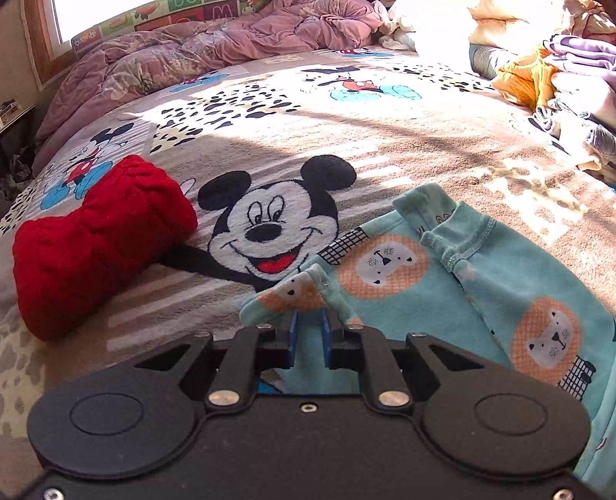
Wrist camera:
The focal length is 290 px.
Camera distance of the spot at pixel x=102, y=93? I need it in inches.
29.7 in
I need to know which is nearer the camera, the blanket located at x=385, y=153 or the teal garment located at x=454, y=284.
the teal garment
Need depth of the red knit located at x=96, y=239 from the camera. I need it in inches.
7.3 in
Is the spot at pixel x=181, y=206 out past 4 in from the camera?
yep
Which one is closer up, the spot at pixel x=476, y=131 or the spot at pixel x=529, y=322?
the spot at pixel x=529, y=322
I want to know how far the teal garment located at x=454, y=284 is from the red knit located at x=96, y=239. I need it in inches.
10.7 in
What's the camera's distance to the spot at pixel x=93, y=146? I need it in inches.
20.3 in
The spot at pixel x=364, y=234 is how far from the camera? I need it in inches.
8.1 in
